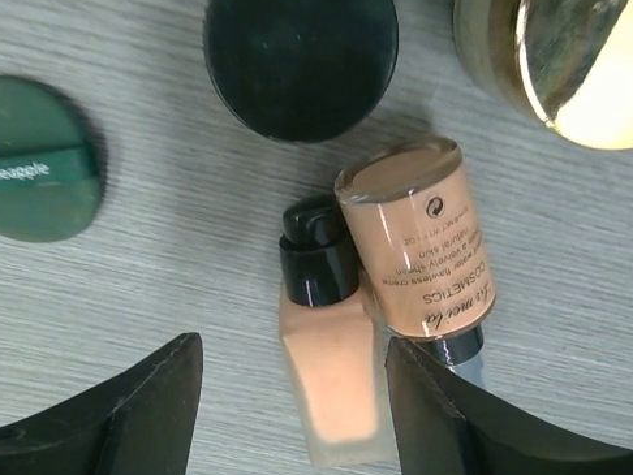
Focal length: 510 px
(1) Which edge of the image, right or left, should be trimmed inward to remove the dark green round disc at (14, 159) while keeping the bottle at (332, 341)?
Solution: left
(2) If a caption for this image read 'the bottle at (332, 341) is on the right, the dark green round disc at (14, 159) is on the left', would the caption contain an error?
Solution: no
